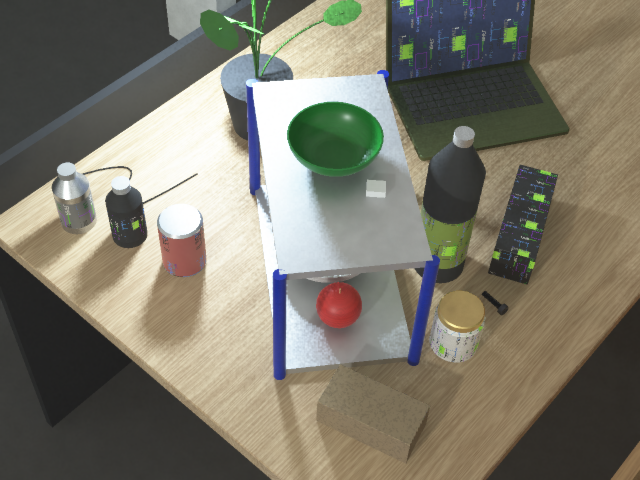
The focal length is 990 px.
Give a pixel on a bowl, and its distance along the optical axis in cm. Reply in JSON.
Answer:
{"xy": [335, 138], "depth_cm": 150.4}

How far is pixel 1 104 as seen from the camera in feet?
9.58

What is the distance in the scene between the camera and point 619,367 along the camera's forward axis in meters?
2.41

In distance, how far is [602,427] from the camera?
2306 mm

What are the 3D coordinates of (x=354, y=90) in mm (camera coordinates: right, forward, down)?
(55, 1579, -239)

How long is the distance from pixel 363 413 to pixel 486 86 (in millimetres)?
810

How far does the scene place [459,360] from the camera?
155.8cm

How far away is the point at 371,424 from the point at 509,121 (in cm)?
74.3

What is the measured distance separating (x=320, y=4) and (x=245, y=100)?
1.546ft

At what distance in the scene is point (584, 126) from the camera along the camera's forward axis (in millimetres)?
1918

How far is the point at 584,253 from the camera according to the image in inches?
67.63

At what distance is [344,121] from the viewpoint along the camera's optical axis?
1.51 m

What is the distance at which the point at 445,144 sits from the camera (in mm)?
1858

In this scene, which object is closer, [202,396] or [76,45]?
[202,396]

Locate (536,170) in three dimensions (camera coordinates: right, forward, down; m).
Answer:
(0.381, 1.742, -0.122)

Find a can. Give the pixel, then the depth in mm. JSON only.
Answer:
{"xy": [182, 240], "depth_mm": 1578}

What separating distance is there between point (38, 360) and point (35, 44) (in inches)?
54.09

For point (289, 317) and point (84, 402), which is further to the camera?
point (84, 402)
